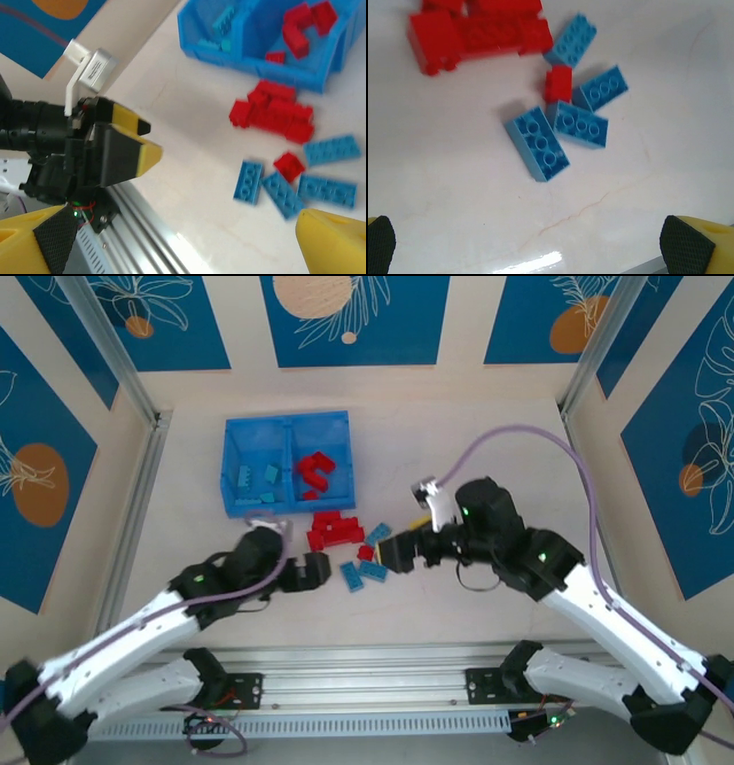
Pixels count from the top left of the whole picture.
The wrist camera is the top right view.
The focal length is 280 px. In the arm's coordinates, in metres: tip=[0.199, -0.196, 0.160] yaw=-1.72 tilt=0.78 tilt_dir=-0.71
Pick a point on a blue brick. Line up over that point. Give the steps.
Blue brick: pixel (536, 142)
Where the gripper would land: (441, 203)
Error right in the picture ~ 0.079 m
Error up in the picture ~ 0.051 m
Picture right, in the arm's axes = (cos(yaw), sin(yaw)) = (cos(-1.72), sin(-1.72)) = (-0.149, -0.989)
Picture up, in the arm's axes = (-sin(yaw), cos(yaw)) = (0.989, -0.149)
Move = error right * picture right + error up * picture up = 0.079 * (-0.149, -0.989) + 0.051 * (0.989, -0.149) = (0.039, -0.086) m
New position = tip + move = (0.199, -0.196) + (0.039, -0.086) = (0.238, -0.282) m
Length of the move = sqrt(0.039**2 + (-0.086)**2) = 0.094 m
Lined up already (within 0.02 m)? 0.094 >= 0.02, so no
